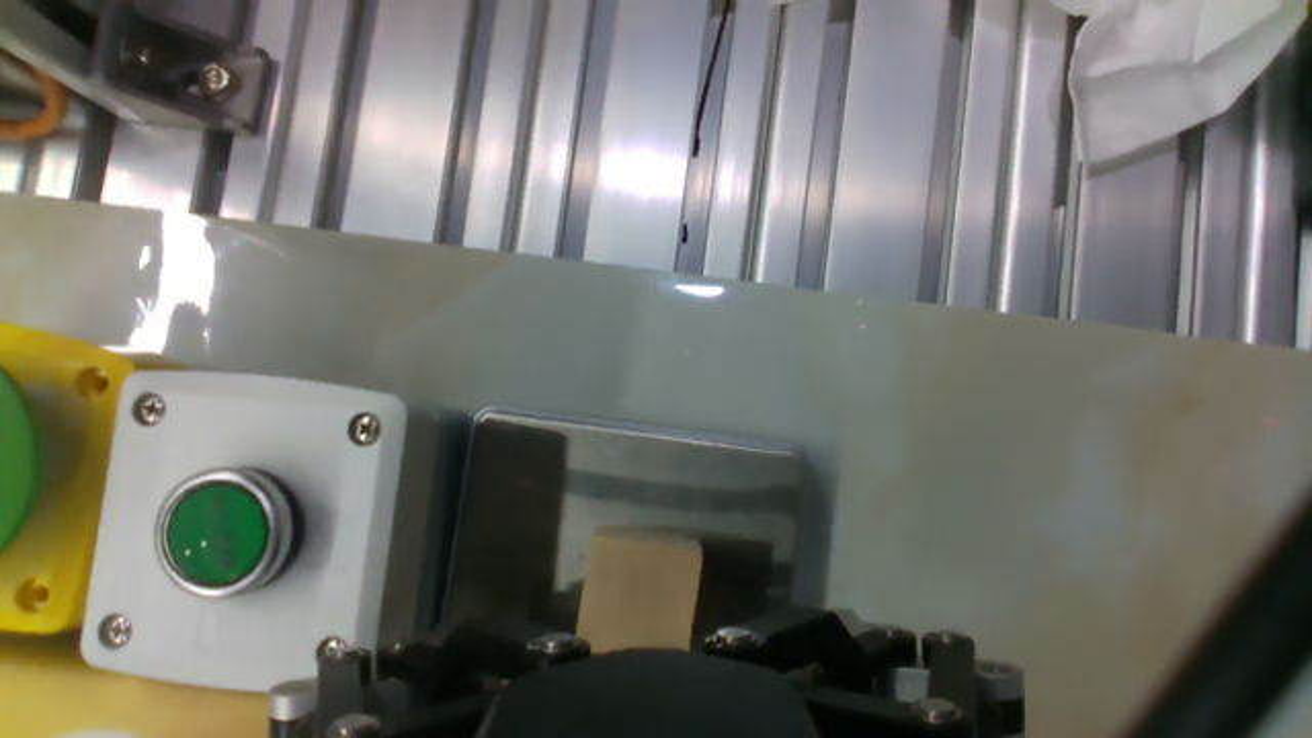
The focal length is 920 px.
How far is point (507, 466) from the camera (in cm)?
28.1
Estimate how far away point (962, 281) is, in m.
0.30
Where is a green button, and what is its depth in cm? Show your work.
Pixel: (216, 534)
Edge pixels: (218, 482), (218, 585)
Apparent size = 585 - 482 = 103 px
Actual size ≈ 2.2 cm
Distance from the camera = focal length × actual size / apparent size = 920 × 2.2 / 103 = 19.7 cm
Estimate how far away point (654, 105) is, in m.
0.31
